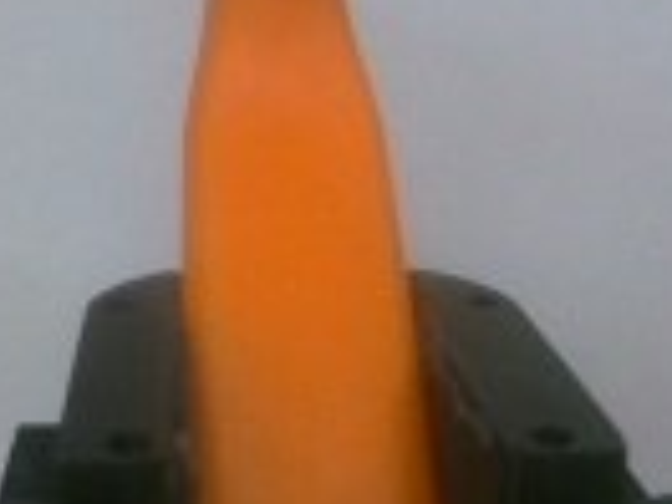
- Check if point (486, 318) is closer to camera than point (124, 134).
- Yes.
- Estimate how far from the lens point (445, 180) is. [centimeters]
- 25.4 cm.
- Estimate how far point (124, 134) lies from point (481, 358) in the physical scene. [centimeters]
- 18.4 cm.
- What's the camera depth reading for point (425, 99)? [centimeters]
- 27.3 cm.
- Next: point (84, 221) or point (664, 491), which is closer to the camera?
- Point (664, 491).
